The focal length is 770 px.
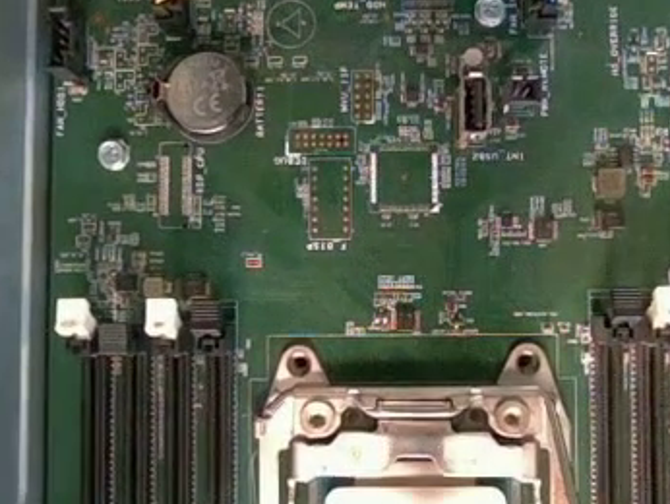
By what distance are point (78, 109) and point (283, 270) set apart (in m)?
0.066

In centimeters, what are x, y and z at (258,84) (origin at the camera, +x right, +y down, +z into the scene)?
(-1.9, -4.2, 19.4)

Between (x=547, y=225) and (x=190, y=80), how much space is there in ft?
0.308

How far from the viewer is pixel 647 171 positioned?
184 mm

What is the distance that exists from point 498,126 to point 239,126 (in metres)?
0.064

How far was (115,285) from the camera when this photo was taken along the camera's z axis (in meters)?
0.193

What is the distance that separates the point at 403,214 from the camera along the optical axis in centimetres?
18.9

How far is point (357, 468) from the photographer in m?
0.179

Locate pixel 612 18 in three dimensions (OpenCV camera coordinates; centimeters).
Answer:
(7.0, -5.9, 18.8)

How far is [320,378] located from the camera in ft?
0.613

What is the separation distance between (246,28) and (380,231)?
0.061 m

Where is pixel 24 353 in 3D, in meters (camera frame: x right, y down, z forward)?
(-0.074, 0.024, 0.187)

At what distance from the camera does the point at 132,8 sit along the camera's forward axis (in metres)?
0.197

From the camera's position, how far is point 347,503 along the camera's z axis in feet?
0.583

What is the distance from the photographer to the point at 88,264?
19.5 cm

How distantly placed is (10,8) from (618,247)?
15.5 centimetres

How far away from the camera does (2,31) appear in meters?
0.179

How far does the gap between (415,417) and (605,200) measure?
0.232 ft
